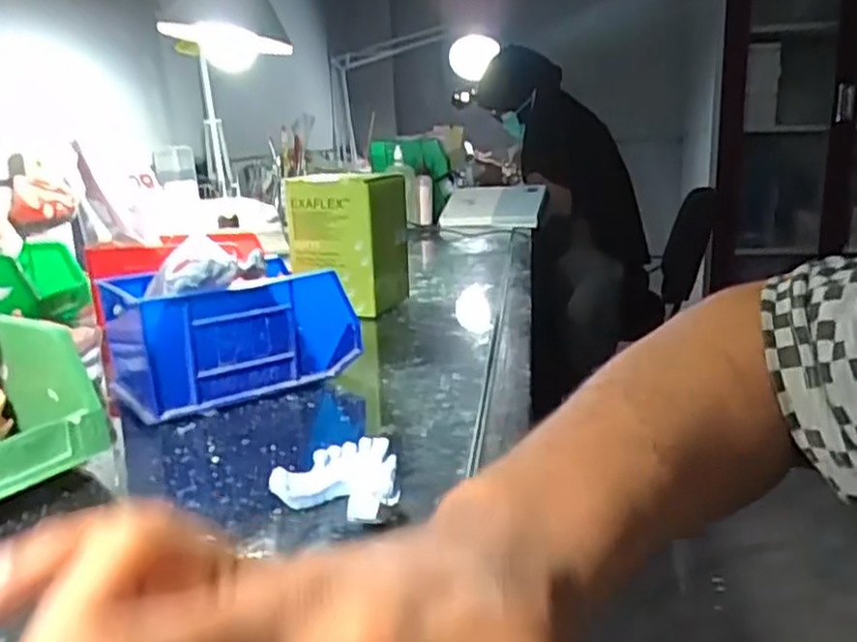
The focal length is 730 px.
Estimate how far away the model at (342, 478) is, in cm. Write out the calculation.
Endpoints: (268, 479), (396, 479)
True size ≈ 6.6 cm
Size in pixels = 396 − 268 = 128 px
Distance from the camera = focal length × true size ÷ size in pixels = 730 × 6.6 ÷ 128 = 37.6 cm
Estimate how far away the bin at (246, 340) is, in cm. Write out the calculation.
Endpoints: (110, 358), (360, 321)
True size ≈ 19.5 cm
Size in pixels = √((360 − 110)² + (358 − 321)²) = 253 px
Distance from the camera = focal length × true size ÷ size in pixels = 730 × 19.5 ÷ 253 = 56.3 cm
